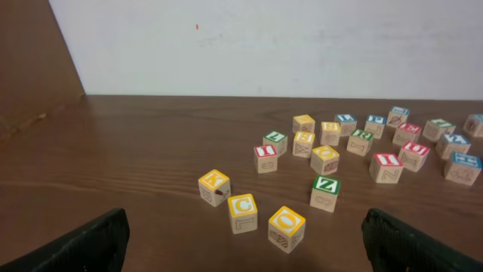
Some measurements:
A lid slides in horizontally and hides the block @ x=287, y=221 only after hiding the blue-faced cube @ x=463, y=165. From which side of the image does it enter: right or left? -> right
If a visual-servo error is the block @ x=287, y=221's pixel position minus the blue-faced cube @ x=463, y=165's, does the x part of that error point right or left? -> left
